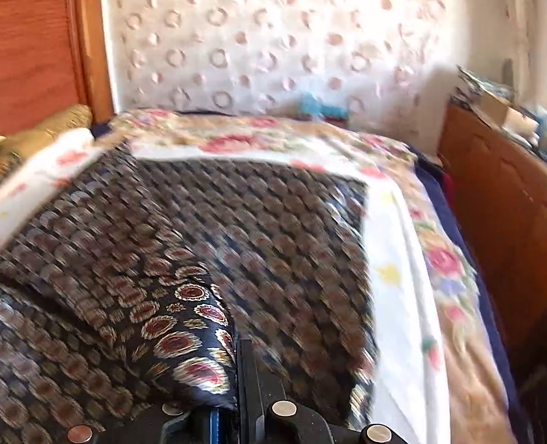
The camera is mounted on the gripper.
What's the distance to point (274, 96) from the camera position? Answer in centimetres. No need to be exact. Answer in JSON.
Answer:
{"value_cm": 188}
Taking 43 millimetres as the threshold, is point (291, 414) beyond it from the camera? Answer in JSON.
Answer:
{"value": true}
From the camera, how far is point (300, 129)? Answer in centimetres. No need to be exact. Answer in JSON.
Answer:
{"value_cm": 148}
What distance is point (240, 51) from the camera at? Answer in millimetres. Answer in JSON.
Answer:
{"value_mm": 1751}
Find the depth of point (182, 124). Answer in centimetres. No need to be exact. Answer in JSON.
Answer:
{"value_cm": 143}
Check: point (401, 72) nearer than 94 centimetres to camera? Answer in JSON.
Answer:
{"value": false}
